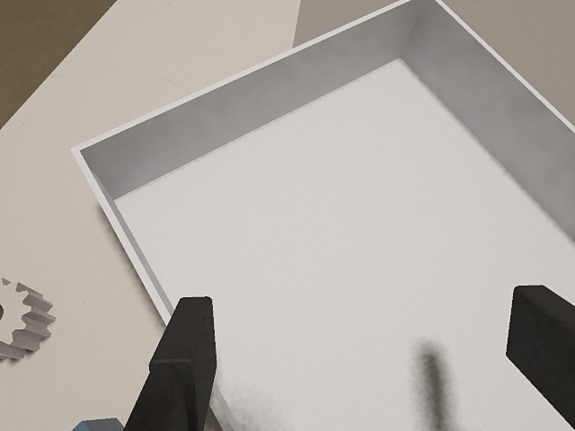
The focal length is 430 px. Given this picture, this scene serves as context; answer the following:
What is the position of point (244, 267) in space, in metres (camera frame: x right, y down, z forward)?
(-0.020, 0.024, 0.198)

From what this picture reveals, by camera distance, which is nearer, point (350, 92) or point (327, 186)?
point (327, 186)

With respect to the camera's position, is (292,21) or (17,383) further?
(292,21)

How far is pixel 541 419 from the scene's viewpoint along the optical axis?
18.0 cm

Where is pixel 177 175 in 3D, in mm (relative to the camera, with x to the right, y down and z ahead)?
(-55, -20, 214)

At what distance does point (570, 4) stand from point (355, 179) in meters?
0.213

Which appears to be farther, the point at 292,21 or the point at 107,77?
the point at 292,21

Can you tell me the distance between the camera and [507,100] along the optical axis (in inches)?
8.19

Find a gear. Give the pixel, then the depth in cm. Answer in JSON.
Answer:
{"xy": [22, 319], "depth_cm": 16.5}

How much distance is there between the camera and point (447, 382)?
0.601ft

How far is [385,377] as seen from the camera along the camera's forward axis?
0.182 meters

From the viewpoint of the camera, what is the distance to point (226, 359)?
0.593ft

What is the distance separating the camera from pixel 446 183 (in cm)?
22.4

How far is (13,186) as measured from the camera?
21.0 centimetres

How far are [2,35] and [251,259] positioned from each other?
63.69 inches

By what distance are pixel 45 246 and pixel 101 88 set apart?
0.094 metres

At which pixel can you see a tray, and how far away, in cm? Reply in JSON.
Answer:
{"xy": [355, 225], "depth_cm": 21.0}

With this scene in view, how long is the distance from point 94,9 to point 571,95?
62.87 inches

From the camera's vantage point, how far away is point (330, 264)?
0.660 feet
